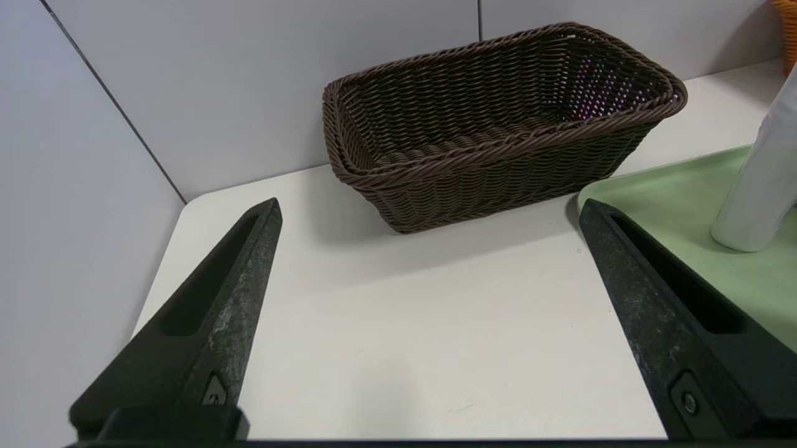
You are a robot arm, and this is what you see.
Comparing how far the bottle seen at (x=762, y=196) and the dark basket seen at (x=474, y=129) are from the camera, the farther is the dark basket.
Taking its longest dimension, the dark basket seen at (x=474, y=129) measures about 0.290 meters.
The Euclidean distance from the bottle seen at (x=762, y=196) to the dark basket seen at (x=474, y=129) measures 0.279 meters.
